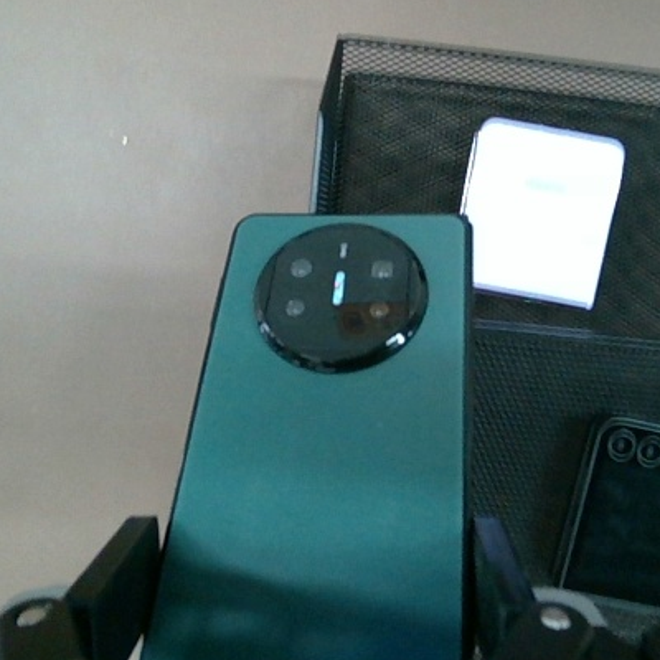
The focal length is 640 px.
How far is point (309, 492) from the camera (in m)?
0.146
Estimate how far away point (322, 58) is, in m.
0.393
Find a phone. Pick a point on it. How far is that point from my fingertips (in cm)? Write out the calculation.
Where the fingertips would meet: at (318, 543), depth ~ 16.4 cm
Phone: at (314, 581), depth ~ 13.8 cm
Ahead = object depth - fingertip depth = 13.8 - 16.4 = -2.6 cm
Right of the fingertips ~ 0.1 cm
Down from the fingertips ~ -0.1 cm
Total distance = sqrt(ahead**2 + right**2 + down**2) = sqrt((-2.6)**2 + 0.1**2 + (-0.1)**2) = 2.6 cm
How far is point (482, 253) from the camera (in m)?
0.322
